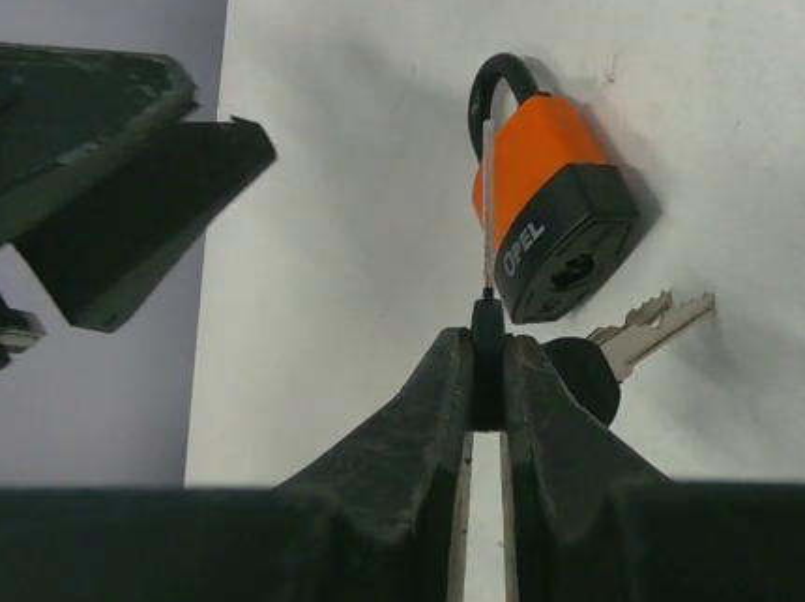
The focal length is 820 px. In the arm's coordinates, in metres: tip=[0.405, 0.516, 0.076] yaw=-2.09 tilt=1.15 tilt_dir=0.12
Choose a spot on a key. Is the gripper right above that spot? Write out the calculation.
Key: at (594, 361)
Where the gripper would land: (686, 321)
Offset right in the picture ≈ 0.000 m
Offset up in the picture ≈ -0.006 m
Picture right, in the arm's axes = (cos(yaw), sin(yaw)) = (cos(-2.09), sin(-2.09)) = (-0.496, -0.868)
Picture up, in the arm's axes = (-sin(yaw), cos(yaw)) = (0.868, -0.496)
Move = offset right * picture right + offset up * picture up = 0.000 * (-0.496, -0.868) + (-0.006) * (0.868, -0.496) = (-0.005, 0.003) m
Target = tip + move = (0.405, 0.516) + (-0.005, 0.003) = (0.400, 0.519) m
Length of the move = sqrt((-0.005)^2 + 0.003^2) = 0.006 m
Lined up (within 0.02 m)? 0.006 < 0.02, so yes
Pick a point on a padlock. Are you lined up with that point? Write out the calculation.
Padlock: at (566, 219)
Where the gripper would land: (686, 321)
Offset right in the picture ≈ -0.019 m
Offset up in the picture ≈ 0.023 m
Picture right, in the arm's axes = (cos(yaw), sin(yaw)) = (cos(-2.09), sin(-2.09)) = (-0.496, -0.868)
Picture up, in the arm's axes = (-sin(yaw), cos(yaw)) = (0.868, -0.496)
Move = offset right * picture right + offset up * picture up = -0.019 * (-0.496, -0.868) + 0.023 * (0.868, -0.496) = (0.029, 0.005) m
Target = tip + move = (0.405, 0.516) + (0.029, 0.005) = (0.434, 0.521) m
Length of the move = sqrt(0.029^2 + 0.005^2) = 0.029 m
Lined up (within 0.02 m)? 0.029 >= 0.02, so no
